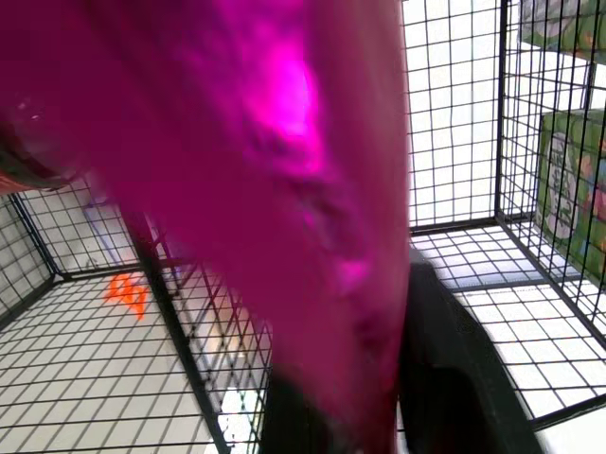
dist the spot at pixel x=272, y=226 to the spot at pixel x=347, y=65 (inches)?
1.3 inches

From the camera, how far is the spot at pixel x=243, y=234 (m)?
0.068 meters

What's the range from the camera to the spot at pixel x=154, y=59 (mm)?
62 millimeters

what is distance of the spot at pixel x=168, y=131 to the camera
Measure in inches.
2.5 inches

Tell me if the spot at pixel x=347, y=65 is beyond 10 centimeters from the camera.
no

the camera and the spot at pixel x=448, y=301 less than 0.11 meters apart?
yes

